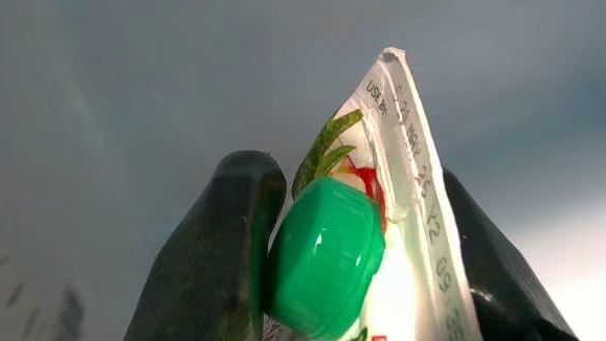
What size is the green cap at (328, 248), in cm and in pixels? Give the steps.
Real size ≈ 2.5 cm
Opposite edges: (294, 330), (354, 188)
Size in pixels = √((354 - 294)² + (330 - 188)²) = 154 px
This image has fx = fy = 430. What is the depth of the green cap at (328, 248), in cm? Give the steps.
Distance from the camera = focal length · real size / size in pixels = 430 · 2.5 / 154 = 7.0 cm
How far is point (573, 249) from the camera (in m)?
0.21
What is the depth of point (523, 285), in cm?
6.1
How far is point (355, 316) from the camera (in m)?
0.07
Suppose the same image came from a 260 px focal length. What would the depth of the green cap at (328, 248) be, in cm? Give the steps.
Distance from the camera = focal length · real size / size in pixels = 260 · 2.5 / 154 = 4.2 cm
